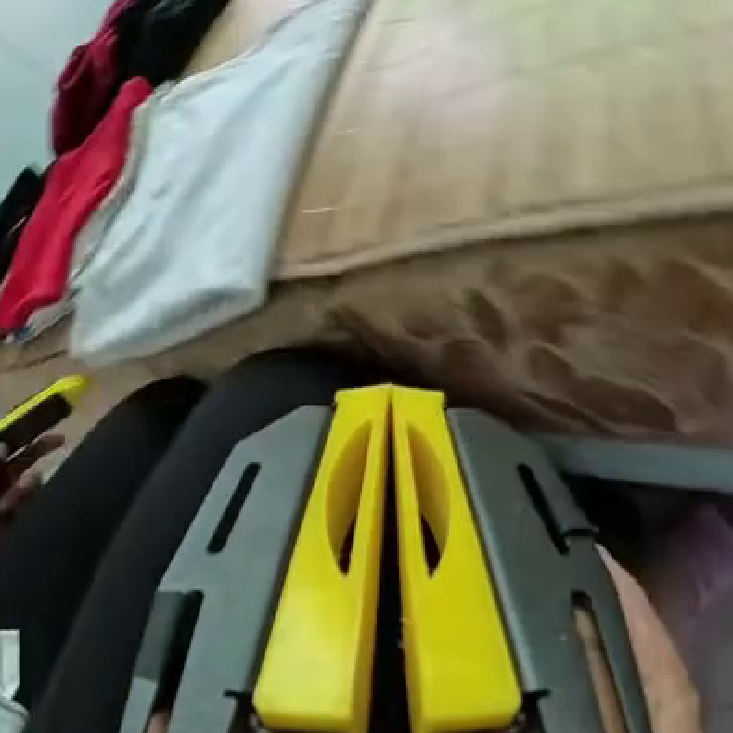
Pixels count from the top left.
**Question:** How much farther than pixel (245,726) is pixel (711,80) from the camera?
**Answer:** 5.6 inches

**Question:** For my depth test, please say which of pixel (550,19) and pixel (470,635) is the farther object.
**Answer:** pixel (550,19)

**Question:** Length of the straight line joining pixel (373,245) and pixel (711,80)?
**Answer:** 7.8 inches

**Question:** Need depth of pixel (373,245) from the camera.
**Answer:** 11.4 inches

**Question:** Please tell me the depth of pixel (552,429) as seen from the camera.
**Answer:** 12.0 inches

